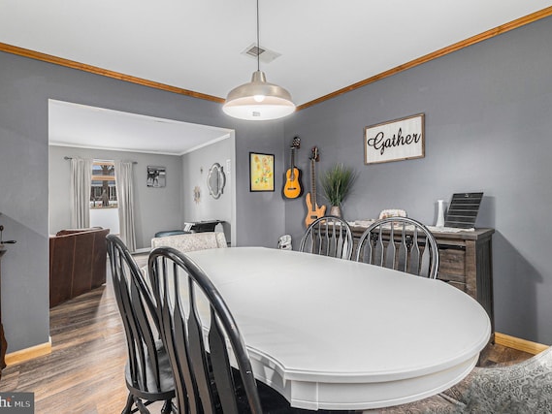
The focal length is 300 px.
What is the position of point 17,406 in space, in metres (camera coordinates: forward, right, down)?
(1.58, -1.35, 1.05)

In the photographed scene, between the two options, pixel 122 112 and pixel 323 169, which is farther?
pixel 323 169

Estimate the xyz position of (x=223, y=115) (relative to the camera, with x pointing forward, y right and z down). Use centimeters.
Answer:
(353, -61, -107)

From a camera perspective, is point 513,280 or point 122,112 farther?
point 122,112

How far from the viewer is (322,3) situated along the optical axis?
1885 mm

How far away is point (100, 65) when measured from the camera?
8.72 ft

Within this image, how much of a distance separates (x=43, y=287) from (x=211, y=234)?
4.61 ft

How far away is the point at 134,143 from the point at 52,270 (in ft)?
11.3

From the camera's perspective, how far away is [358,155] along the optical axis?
10.7 feet

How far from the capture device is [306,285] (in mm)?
1285

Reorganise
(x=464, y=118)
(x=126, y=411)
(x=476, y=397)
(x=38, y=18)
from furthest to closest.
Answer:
(x=464, y=118), (x=38, y=18), (x=126, y=411), (x=476, y=397)

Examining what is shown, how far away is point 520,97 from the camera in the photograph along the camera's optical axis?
217 centimetres

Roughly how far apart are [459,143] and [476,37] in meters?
0.81

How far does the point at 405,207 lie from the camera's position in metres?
2.84

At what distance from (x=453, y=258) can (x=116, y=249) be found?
2081 millimetres

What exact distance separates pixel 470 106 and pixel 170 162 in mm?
6509

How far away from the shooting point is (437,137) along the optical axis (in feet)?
8.58

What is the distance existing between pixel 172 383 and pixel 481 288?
2072 millimetres

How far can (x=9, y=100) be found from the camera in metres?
2.29

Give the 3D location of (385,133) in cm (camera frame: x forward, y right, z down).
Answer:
(298, 109, -73)

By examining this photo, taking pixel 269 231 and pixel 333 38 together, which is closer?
pixel 333 38

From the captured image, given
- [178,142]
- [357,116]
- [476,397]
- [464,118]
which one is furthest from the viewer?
[178,142]

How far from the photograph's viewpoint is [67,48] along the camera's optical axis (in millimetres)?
2377
